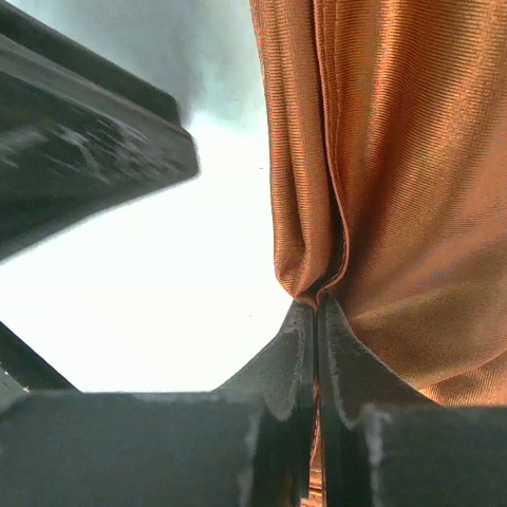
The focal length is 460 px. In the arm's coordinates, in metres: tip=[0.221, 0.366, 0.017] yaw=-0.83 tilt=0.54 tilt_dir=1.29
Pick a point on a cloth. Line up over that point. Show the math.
Cloth: at (418, 89)
Going straight down, the gripper lands at: (322, 296)
Gap right in the picture ≈ 0.027 m
Gap up in the picture ≈ 0.068 m
Picture right, in the arm's axes = (cos(yaw), sin(yaw)) = (cos(-0.83), sin(-0.83)) = (0.675, -0.738)
Picture up, in the arm's axes = (-sin(yaw), cos(yaw)) = (0.738, 0.675)
Move = gap right * picture right + gap up * picture up = 0.027 * (0.675, -0.738) + 0.068 * (0.738, 0.675) = (0.068, 0.026) m
New position = tip + move = (0.221, 0.366) + (0.068, 0.026) = (0.289, 0.392) m
Distance to move = sqrt(0.068^2 + 0.026^2) = 0.073 m
Lined up before the move (within 0.02 m)? 0.073 >= 0.02, so no
